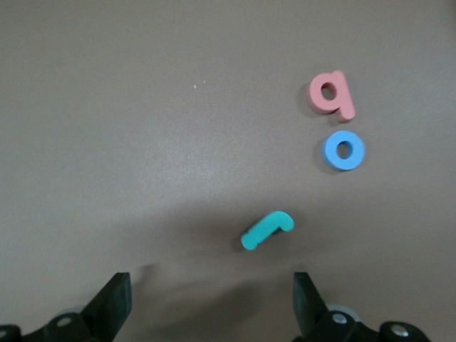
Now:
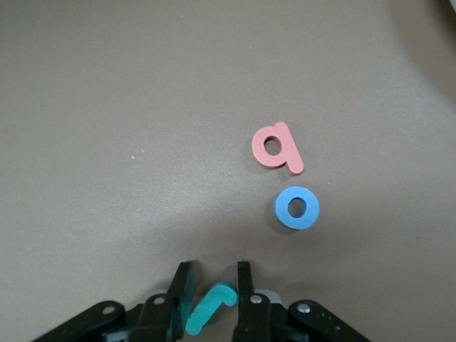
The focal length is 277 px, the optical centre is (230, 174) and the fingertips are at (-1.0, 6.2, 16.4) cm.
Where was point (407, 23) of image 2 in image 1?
out of view
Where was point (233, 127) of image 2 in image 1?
[291, 72]
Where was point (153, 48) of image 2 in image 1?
out of view
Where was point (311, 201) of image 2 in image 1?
[358, 145]
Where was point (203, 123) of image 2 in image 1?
[263, 64]
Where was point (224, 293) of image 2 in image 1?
[281, 218]
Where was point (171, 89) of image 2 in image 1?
[235, 27]
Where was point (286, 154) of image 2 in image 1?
[340, 101]
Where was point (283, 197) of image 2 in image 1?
[332, 140]
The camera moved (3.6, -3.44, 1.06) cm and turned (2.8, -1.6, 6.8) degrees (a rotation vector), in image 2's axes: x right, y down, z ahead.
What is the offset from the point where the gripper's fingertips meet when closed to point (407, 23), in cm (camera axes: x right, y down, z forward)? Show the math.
Match in image 1: out of view, so can't triangulate
Depth by eye ≈ 18.3 cm
Right of the camera = (x − centre x) × depth ÷ focal length = (407 − 230) × 18.3 ÷ 277 = 11.7 cm
Down from the camera = (y − centre y) × depth ÷ focal length = (23 − 174) × 18.3 ÷ 277 = -10.0 cm
From the fingertips = (right, down, depth) − fingertips = (11.7, -10.0, 18.3) − (-1.0, 6.2, 16.4) = (12.7, -16.2, 1.9) cm
Would closing now pinch that exact spot? no
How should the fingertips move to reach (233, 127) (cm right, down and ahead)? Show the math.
Match in image 1: (291, 72)
Lens distortion: small
With the camera's turn undone = (291, 72) rotated by (-2.8, 1.6, -6.8) degrees = (286, 80)
Parallax in x = 286 − 233 = 53 px
Pixels from centre = 286 − 230 = 56 px
Depth = (focal length × move right − pixels from centre × move ahead) ÷ parallax = (277 × 3.6 − 56 × 1.06) ÷ 53 = (997.2 − 59.36) ÷ 53 = 937.84 ÷ 53 = 17.7 cm
Right of the camera = (x − centre x) × depth ÷ focal length = (233 − 230) × 17.7 ÷ 277 = 0.2 cm
Down from the camera = (y − centre y) × depth ÷ focal length = (127 − 174) × 17.7 ÷ 277 = -3.0 cm
From the fingertips = (right, down, depth) − fingertips = (0.2, -3.0, 17.7) − (-1.0, 6.2, 16.4) = (1.2, -9.2, 1.3) cm
Would closing now pinch that exact spot? no
